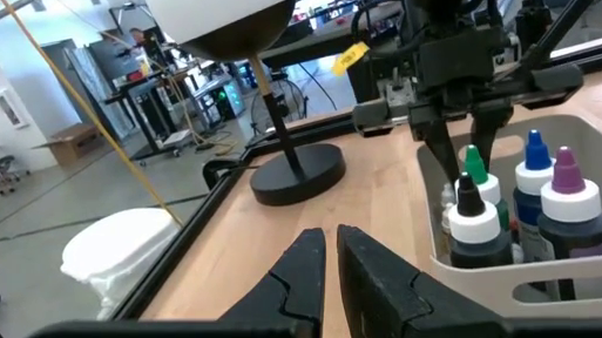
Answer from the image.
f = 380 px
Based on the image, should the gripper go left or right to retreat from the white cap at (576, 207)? left
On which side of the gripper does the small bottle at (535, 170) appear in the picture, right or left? right
